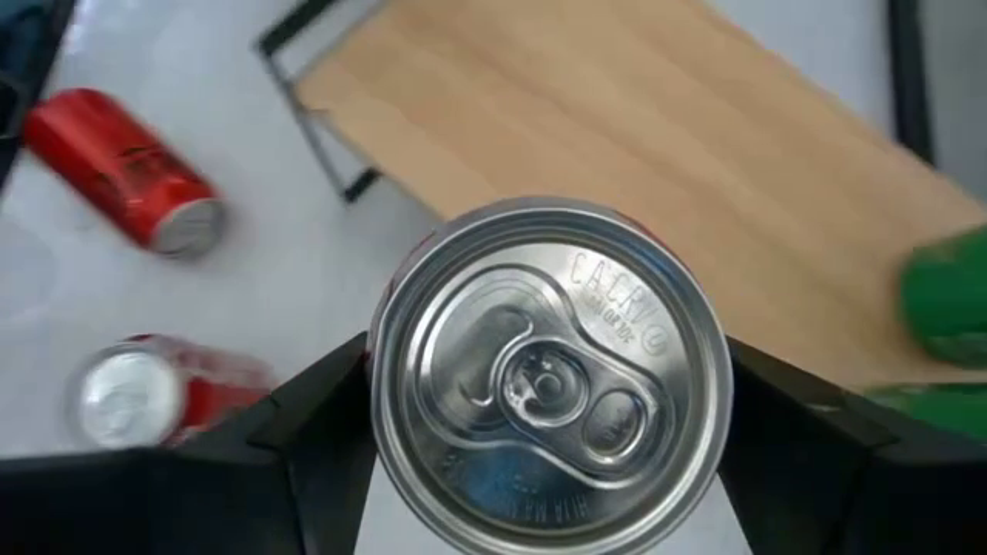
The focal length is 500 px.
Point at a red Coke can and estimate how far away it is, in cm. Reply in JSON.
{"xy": [87, 137], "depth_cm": 32.0}
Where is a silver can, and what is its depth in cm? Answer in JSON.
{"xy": [552, 378], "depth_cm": 7.7}
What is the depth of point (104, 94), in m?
0.342
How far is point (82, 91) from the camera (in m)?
0.334
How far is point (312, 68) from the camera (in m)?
0.255
